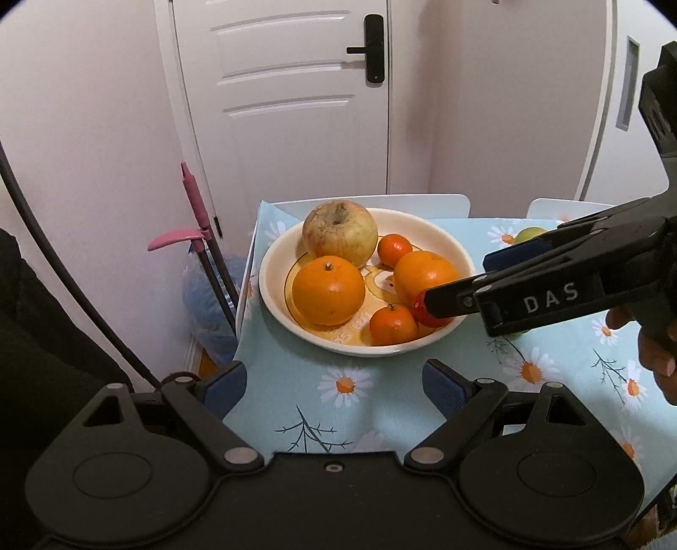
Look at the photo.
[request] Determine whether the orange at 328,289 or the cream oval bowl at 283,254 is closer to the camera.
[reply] the orange
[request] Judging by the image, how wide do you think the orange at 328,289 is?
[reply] about 5.7 cm
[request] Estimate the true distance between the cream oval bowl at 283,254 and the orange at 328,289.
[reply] about 9.4 cm
